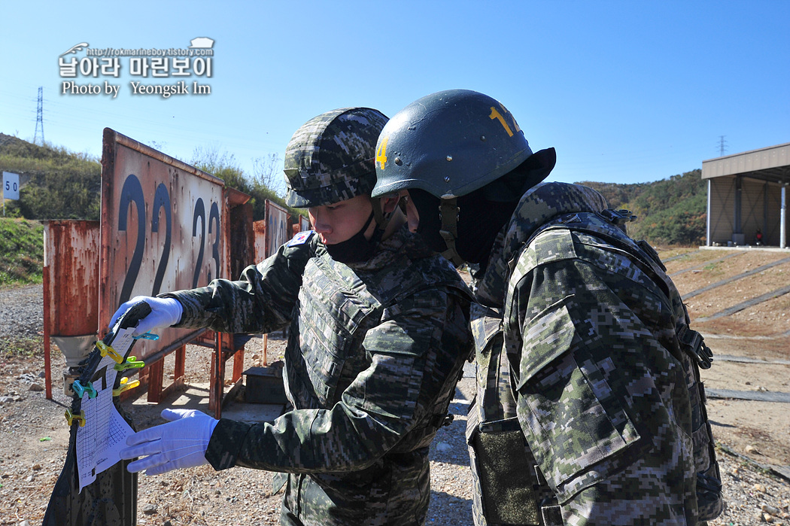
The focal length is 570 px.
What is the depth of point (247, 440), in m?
1.111
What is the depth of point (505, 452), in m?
1.015
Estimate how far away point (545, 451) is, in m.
0.825
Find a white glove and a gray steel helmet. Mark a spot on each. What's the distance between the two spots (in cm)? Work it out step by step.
White glove: pixel (171, 442), depth: about 114.7 cm
Gray steel helmet: pixel (448, 144), depth: about 115.4 cm
Difference in the image plane: about 81.6 cm
Depth difference = 115.4 - 114.7 = 0.7 cm
Straight-line distance = sqrt(difference in the image plane^2 + depth difference^2) = sqrt(81.6^2 + 0.7^2) = 81.6 cm
